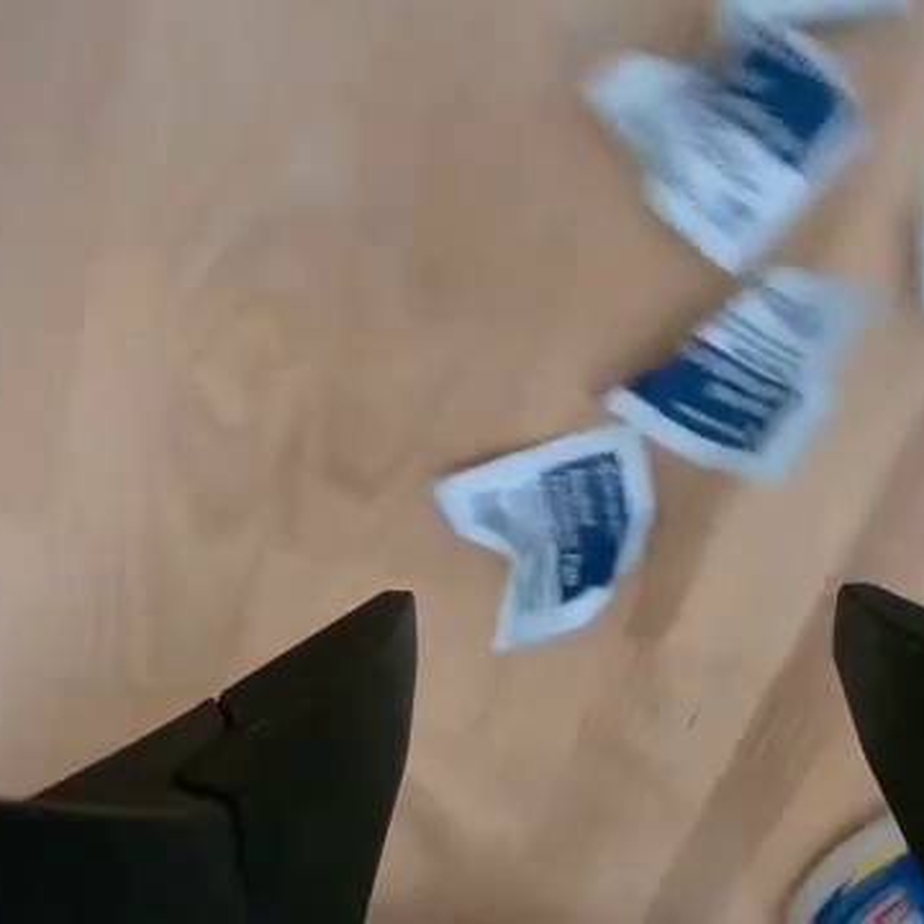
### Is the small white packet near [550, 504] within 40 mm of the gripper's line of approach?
yes

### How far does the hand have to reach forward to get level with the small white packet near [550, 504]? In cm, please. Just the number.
8.4

